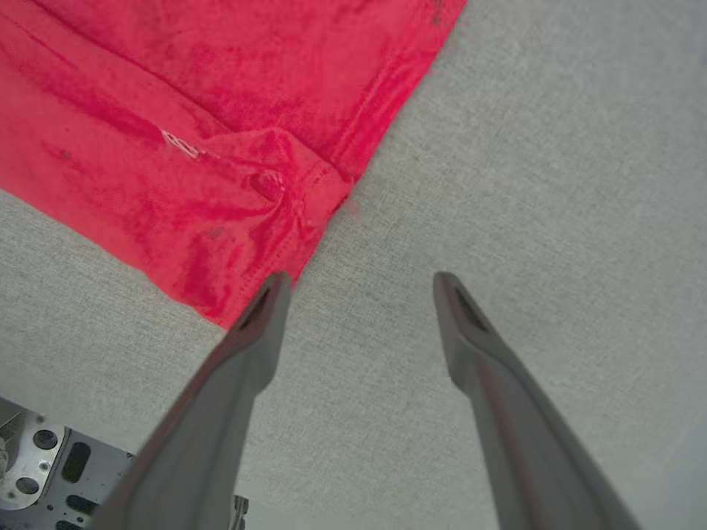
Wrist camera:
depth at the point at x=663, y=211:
19.7 cm
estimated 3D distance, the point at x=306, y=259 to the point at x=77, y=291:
11.5 cm
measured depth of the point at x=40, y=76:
14.3 cm
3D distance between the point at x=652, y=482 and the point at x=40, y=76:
42.8 cm
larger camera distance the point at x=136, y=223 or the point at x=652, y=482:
The point at x=652, y=482
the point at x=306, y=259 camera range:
17.0 cm
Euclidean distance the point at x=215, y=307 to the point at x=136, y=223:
5.1 cm
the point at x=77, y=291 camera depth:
17.4 cm
